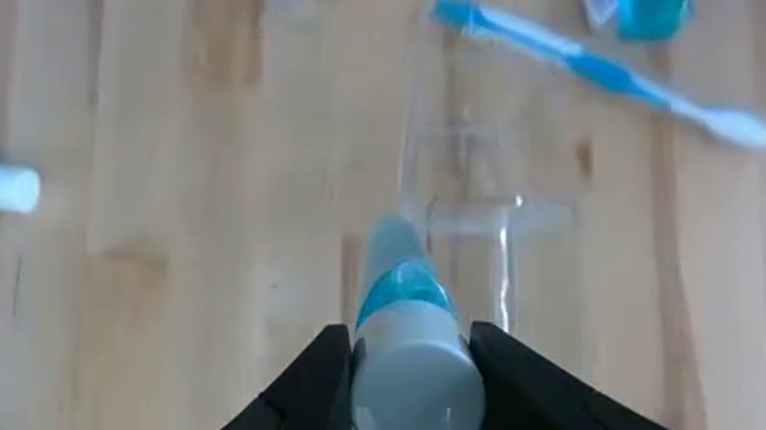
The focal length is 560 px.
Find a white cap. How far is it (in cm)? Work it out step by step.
Location: (7, 184)
Edge pixels: (5, 211), (9, 165)
Size in pixels = √((9 − 5)² + (211 − 165)²) = 46 px
Real size ≈ 2.3 cm
Depth = focal length × real size ÷ size in pixels = 560 × 2.3 ÷ 46 = 28.0 cm
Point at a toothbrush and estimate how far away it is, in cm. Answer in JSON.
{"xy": [484, 23], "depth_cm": 29.8}
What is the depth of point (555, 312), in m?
0.286
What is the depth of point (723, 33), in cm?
30.2
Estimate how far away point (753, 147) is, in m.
0.294
